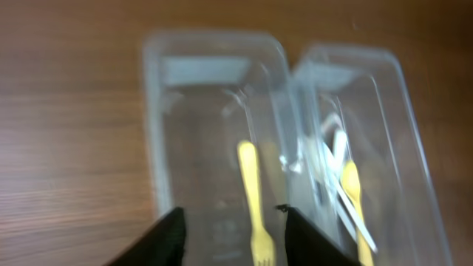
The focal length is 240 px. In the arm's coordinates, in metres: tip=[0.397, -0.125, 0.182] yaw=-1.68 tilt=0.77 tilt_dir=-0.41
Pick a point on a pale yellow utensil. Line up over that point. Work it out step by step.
Pale yellow utensil: at (263, 250)
Going straight down, the gripper lands at: (189, 206)
Error right in the image ≈ 0.088 m
Error up in the image ≈ -0.049 m
Image right, in the arm's axes = (cos(yaw), sin(yaw)) = (cos(-1.68), sin(-1.68)) = (-0.109, -0.994)
Image up, in the arm's axes = (-sin(yaw), cos(yaw)) = (0.994, -0.109)
Move = error right × image right + error up × image up = 0.088 × (-0.109, -0.994) + (-0.049) × (0.994, -0.109) = (-0.058, -0.082) m
Goal = tip + move = (0.397, -0.125) + (-0.058, -0.082) = (0.339, -0.207) m
Length of the move = √((-0.058)² + (-0.082)²) = 0.100 m
Already lined up (within 0.02 m)? 0.100 ≥ 0.02, so no
